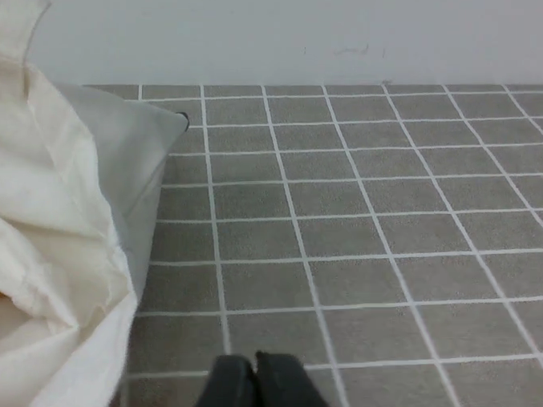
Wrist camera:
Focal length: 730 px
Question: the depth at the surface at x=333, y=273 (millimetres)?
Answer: I'd estimate 427 mm.

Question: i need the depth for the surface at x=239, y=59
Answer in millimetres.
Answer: The surface at x=239, y=59 sits about 618 mm away.

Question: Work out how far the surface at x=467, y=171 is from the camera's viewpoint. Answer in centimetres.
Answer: It's 52.8 cm away.

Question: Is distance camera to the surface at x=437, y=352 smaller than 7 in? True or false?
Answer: False.

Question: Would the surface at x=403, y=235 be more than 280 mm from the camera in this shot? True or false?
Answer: True.

